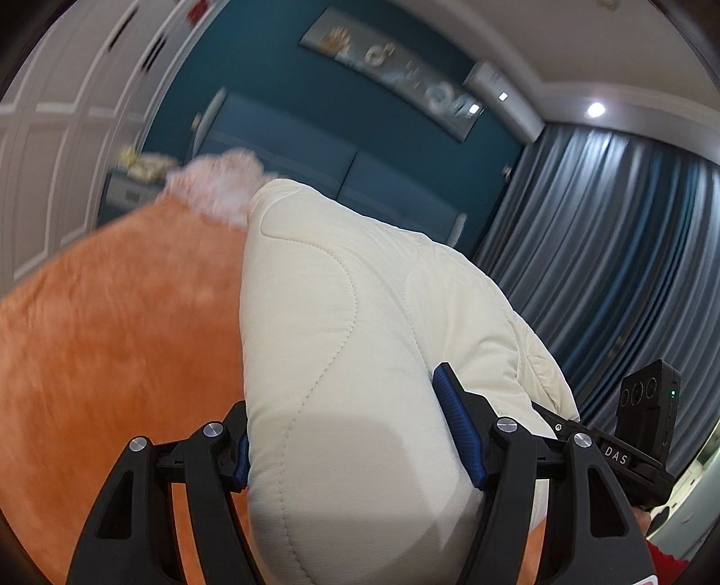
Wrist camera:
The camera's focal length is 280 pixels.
estimated depth of pixel column 432, row 71 ... 4.8 ft.
viewer distance to pixel column 347, row 189 ... 5.3 ft.
pixel column 532, row 300 ↔ pixel column 389, row 205 distance ... 3.8 ft.
distance from camera to pixel column 509, row 183 ... 6.8 ft.
